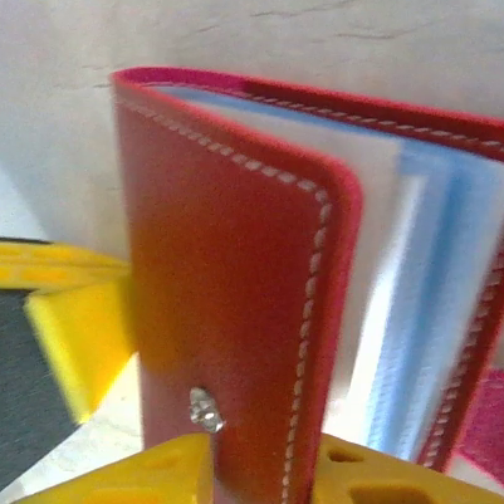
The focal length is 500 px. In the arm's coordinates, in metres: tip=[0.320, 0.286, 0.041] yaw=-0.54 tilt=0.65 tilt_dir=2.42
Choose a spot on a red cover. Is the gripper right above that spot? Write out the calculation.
Red cover: at (243, 216)
Spot straight below the gripper: (252, 460)
Gap right in the image ≈ 0.005 m
Gap up in the image ≈ 0.048 m
Image right, in the arm's axes = (cos(yaw), sin(yaw)) = (cos(-0.54), sin(-0.54)) = (0.858, -0.514)
Image up, in the arm's axes = (-sin(yaw), cos(yaw)) = (0.514, 0.858)
Move = gap right * image right + gap up * image up = 0.005 * (0.858, -0.514) + 0.048 * (0.514, 0.858) = (0.029, 0.039) m
Goal = tip + move = (0.320, 0.286) + (0.029, 0.039) = (0.349, 0.325) m
Length of the move = sqrt(0.029^2 + 0.039^2) = 0.049 m
Lined up (within 0.02 m)? 0.049 >= 0.02, so no
